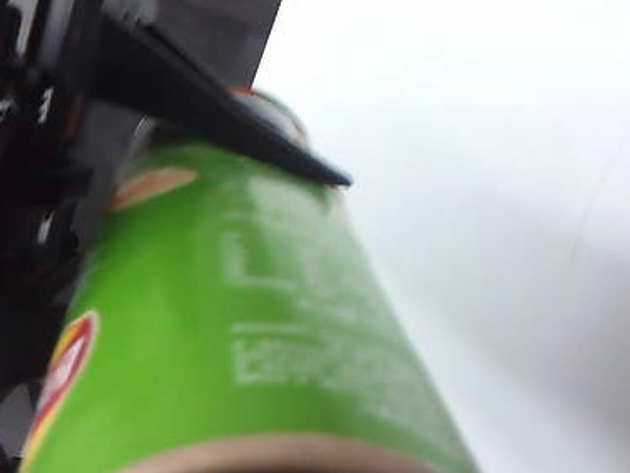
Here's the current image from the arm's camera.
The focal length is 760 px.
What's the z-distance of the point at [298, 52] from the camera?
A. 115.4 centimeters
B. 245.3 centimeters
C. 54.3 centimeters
C
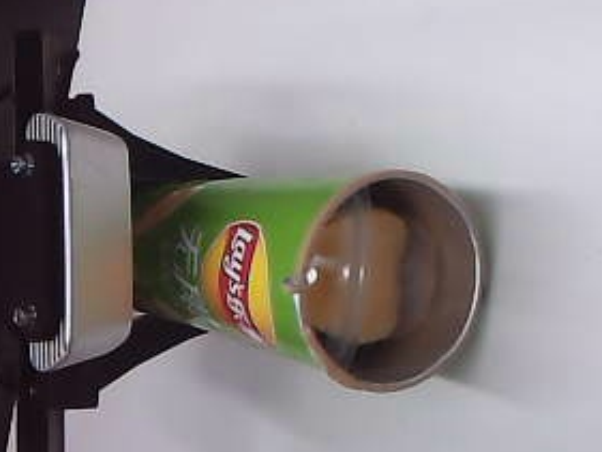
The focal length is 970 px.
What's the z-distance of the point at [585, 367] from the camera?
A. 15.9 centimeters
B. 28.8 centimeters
B
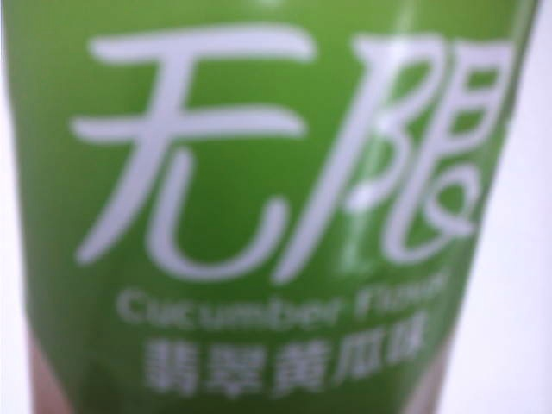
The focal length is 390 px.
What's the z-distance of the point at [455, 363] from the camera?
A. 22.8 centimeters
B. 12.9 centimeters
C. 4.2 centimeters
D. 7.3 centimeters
A
